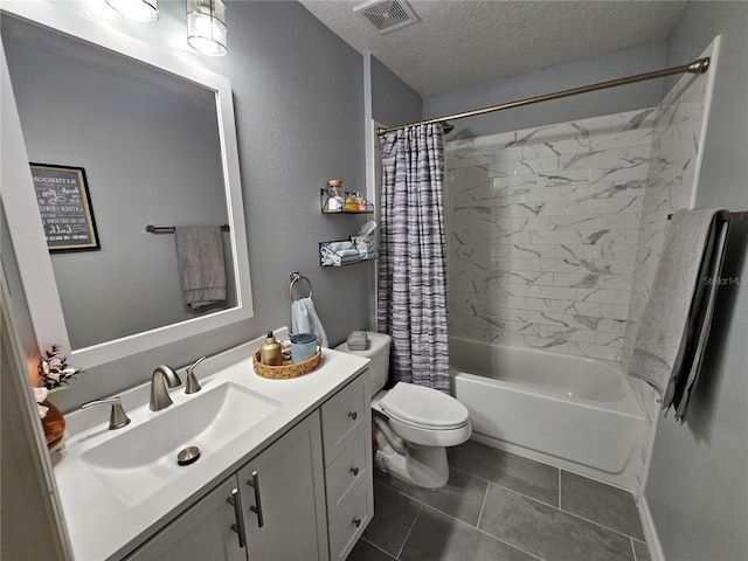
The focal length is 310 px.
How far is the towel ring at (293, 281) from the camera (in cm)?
157.9
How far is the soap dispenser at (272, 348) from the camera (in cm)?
127.5
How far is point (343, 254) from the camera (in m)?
1.724
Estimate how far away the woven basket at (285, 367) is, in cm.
123.0
